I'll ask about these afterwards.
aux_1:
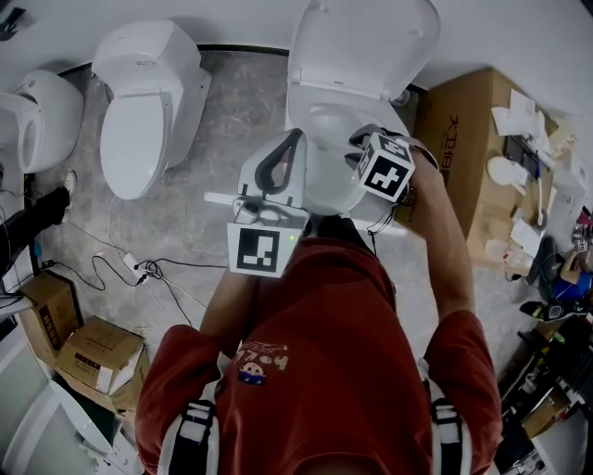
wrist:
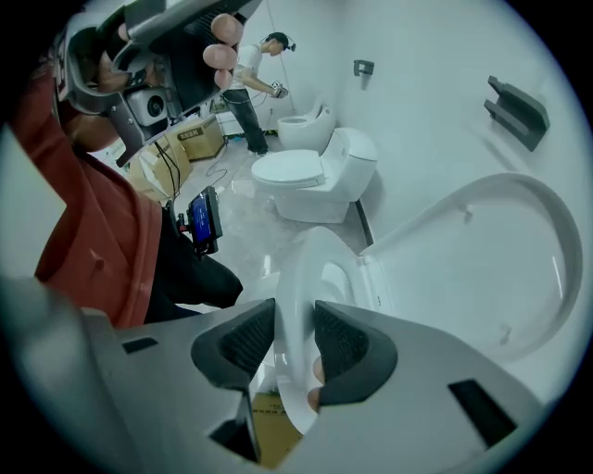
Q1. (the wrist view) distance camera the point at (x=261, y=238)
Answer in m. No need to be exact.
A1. 1.00 m

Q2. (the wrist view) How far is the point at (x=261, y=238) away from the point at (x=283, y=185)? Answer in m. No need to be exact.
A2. 0.45 m

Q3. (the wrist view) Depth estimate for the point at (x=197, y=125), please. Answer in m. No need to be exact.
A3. 1.16 m

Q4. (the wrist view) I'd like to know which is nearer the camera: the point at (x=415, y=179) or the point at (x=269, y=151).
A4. the point at (x=415, y=179)

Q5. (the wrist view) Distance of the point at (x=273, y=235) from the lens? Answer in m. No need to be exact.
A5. 1.02 m

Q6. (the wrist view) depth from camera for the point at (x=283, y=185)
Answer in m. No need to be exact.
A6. 0.72 m

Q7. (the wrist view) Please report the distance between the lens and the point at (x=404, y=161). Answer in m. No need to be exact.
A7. 0.55 m

